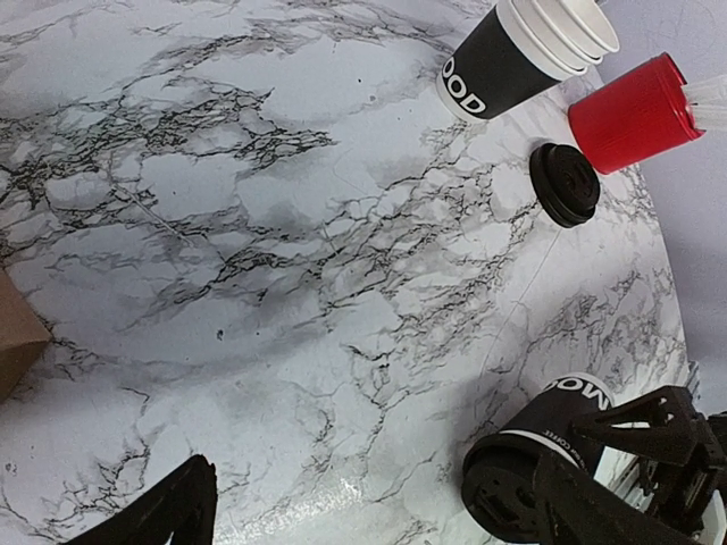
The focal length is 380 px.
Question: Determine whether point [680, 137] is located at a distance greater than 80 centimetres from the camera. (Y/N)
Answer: N

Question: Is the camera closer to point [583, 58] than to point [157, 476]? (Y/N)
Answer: N

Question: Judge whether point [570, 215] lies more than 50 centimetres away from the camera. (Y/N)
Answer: N

